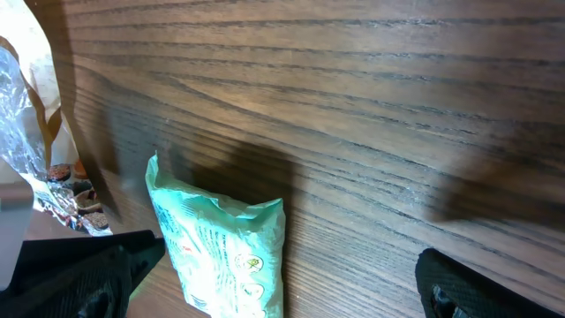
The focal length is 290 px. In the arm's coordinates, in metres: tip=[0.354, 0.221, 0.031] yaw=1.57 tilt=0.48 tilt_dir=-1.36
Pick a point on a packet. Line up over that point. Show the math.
Packet: pixel (231, 253)
Where the gripper would land: (320, 198)
Error right in the picture ~ -0.031 m
Error up in the picture ~ -0.025 m
Picture right, in the arm's axes = (cos(yaw), sin(yaw)) = (cos(1.57), sin(1.57)) = (0.001, 1.000)
Picture up, in the arm's axes = (-sin(yaw), cos(yaw)) = (-1.000, 0.001)
Move = error right * picture right + error up * picture up = -0.031 * (0.001, 1.000) + (-0.025) * (-1.000, 0.001) = (0.025, -0.031) m
Target = tip + move = (0.354, 0.221) + (0.025, -0.031) = (0.379, 0.190) m
Distance to move = sqrt(0.025**2 + (-0.031)**2) = 0.040 m
Lined up before moving (within 0.02 m)? 0.040 >= 0.02, so no
